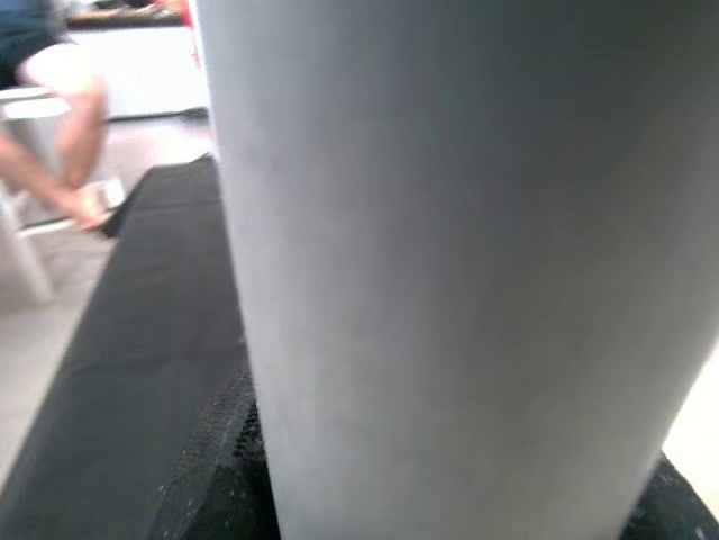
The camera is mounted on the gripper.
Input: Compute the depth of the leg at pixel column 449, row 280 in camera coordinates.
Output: 4.5 centimeters.
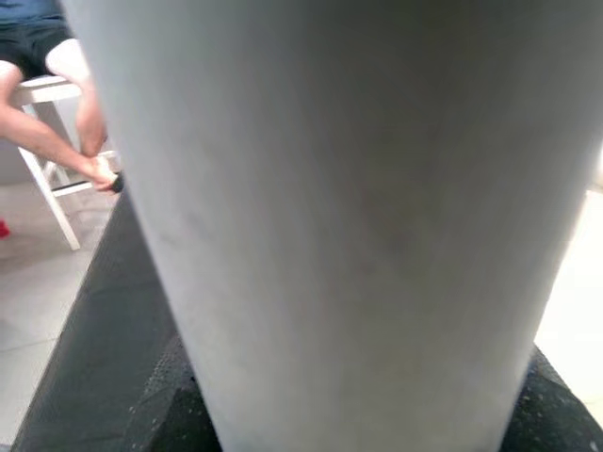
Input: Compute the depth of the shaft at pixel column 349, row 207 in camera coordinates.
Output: 4.2 centimeters.
